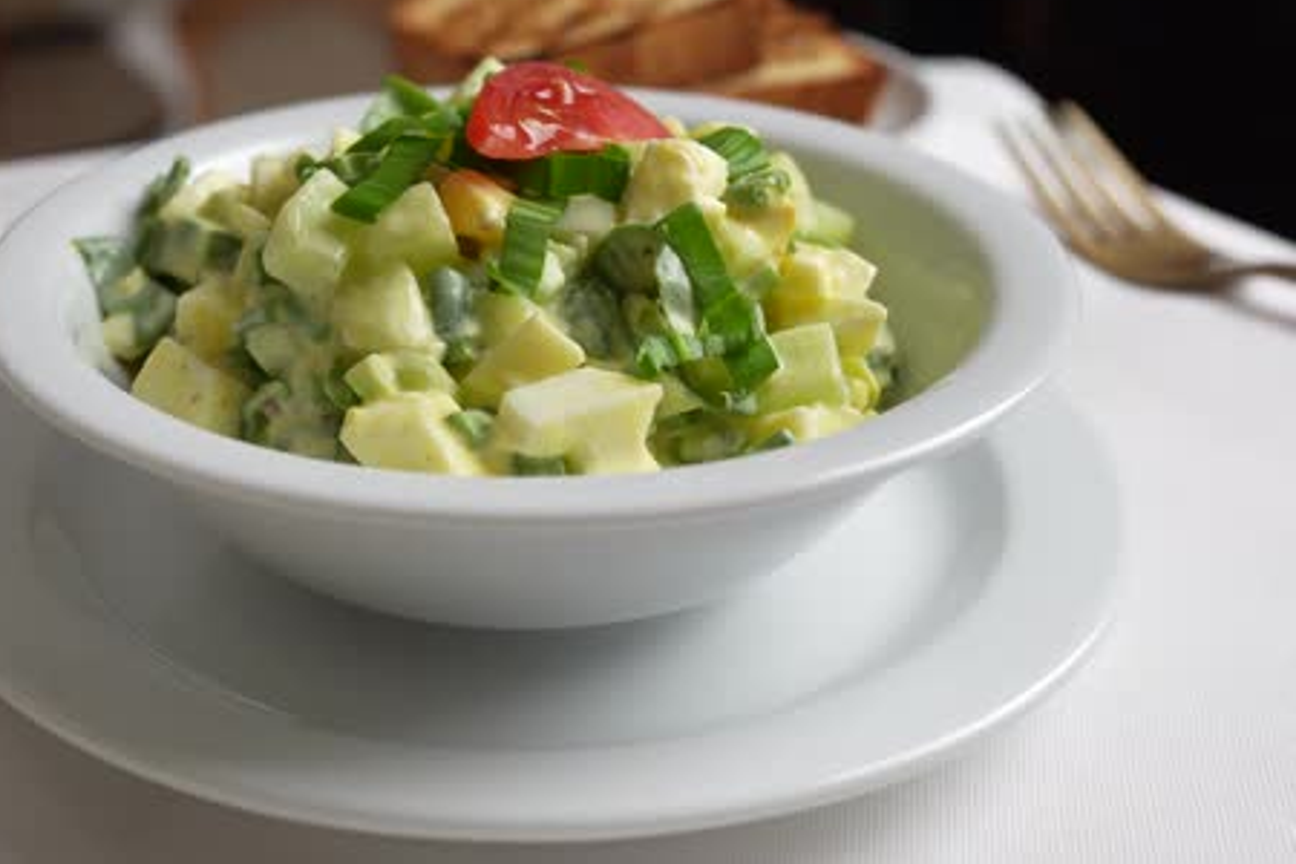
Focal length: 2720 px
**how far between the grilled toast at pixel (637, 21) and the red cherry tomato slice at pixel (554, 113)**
22.2 centimetres.

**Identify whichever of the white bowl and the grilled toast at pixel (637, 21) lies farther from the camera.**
The grilled toast.

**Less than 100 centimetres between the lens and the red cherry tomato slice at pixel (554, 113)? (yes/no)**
Yes.

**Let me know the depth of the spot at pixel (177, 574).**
41.0 centimetres.

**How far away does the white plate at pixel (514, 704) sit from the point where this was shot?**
37.9 centimetres.

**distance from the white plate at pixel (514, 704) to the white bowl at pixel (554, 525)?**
4.1 centimetres.

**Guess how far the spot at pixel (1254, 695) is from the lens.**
39.6 centimetres.

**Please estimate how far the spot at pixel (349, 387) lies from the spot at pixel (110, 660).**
5.2 centimetres.

